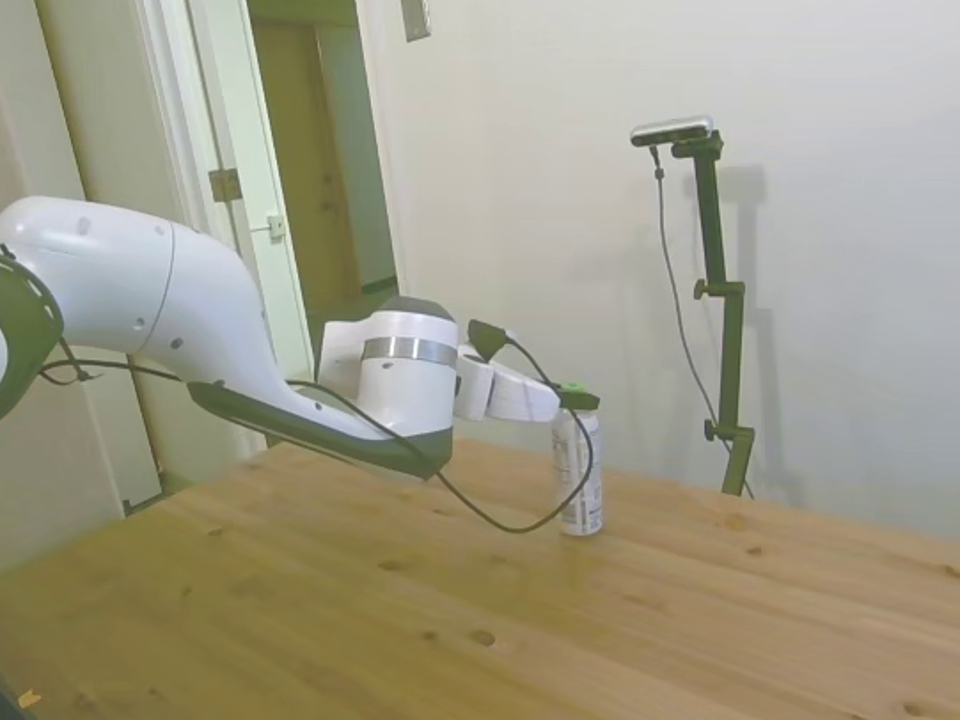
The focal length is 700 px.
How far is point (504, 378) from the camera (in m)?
0.739
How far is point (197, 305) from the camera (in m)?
0.511
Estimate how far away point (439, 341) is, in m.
0.674
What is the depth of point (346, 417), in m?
0.617
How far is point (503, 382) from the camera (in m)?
0.739
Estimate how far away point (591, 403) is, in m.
0.860
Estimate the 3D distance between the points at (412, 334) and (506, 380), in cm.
13.0
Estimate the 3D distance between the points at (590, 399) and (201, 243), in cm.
51.2
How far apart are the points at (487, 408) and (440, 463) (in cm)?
10.9
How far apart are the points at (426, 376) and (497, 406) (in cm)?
11.5
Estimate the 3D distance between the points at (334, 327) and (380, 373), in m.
0.110
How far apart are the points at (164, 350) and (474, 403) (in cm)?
32.9
